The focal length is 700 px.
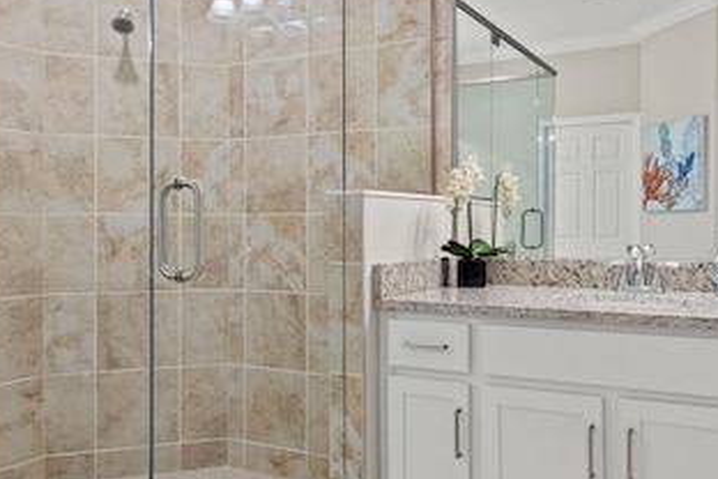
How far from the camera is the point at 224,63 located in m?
2.09

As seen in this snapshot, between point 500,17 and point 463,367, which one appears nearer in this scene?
point 463,367

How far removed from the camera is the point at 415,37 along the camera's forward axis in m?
2.68

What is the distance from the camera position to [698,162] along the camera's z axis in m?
2.20

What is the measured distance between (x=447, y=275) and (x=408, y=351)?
0.50 m

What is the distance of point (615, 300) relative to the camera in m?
2.07

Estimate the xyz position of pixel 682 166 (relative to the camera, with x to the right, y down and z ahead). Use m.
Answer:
(1.07, -0.24, 2.23)

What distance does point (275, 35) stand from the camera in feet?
7.57

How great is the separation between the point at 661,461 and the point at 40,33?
197cm

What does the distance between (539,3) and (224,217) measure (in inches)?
54.7

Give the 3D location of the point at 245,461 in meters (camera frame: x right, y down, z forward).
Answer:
(-0.33, 0.66, 2.10)

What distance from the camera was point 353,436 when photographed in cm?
209

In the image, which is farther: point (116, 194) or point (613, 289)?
point (613, 289)

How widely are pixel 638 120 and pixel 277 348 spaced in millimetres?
1416

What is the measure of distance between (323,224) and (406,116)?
762mm

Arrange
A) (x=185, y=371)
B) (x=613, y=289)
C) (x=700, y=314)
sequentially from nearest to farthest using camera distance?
(x=700, y=314)
(x=185, y=371)
(x=613, y=289)

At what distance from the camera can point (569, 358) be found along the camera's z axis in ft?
5.86

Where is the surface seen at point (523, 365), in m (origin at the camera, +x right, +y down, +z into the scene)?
(0.45, 0.34, 1.86)

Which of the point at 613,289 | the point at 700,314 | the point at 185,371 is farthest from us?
the point at 613,289

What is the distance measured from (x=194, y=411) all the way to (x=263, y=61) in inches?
42.6

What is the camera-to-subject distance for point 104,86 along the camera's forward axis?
1930mm

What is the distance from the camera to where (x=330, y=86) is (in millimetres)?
2370
